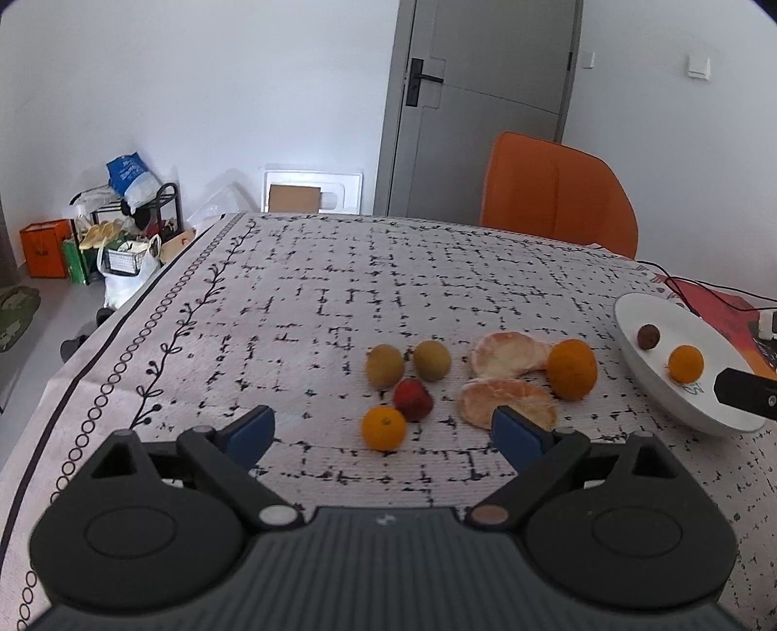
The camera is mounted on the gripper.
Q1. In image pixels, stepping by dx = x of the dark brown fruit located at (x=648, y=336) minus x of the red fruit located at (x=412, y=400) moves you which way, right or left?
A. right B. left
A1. A

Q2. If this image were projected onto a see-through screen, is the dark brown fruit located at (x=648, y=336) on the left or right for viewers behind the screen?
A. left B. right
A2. A

